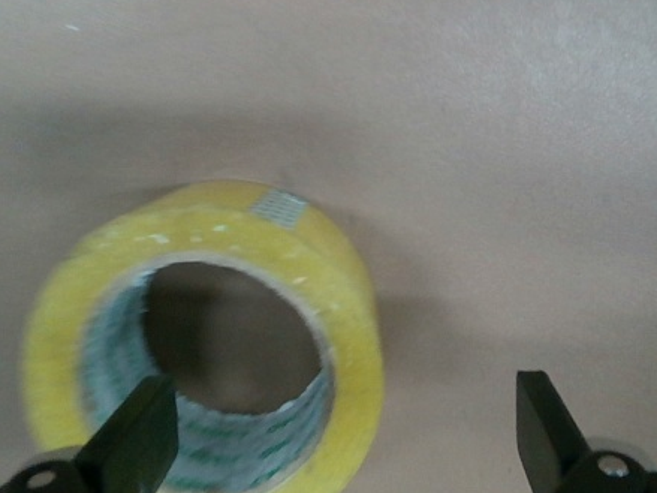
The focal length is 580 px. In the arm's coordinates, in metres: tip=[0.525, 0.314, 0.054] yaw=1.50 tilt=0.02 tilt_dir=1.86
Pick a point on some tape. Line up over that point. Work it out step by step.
Tape: pixel (264, 469)
Going straight down, the gripper lands at: (347, 382)
Offset right in the picture ≈ -0.028 m
Offset up in the picture ≈ -0.035 m
Picture right, in the arm's axes = (cos(yaw), sin(yaw)) = (cos(1.50), sin(1.50)) = (0.071, 0.997)
Picture up, in the arm's axes = (-sin(yaw), cos(yaw)) = (-0.997, 0.071)
Move = offset right · picture right + offset up · picture up = -0.028 · (0.071, 0.997) + (-0.035) · (-0.997, 0.071) = (0.033, -0.030) m
New position = tip + move = (0.525, 0.314) + (0.033, -0.030) = (0.558, 0.284) m
Length of the move = √(0.033² + (-0.030)²) = 0.045 m
Lined up before the move (within 0.02 m)? 0.045 ≥ 0.02, so no
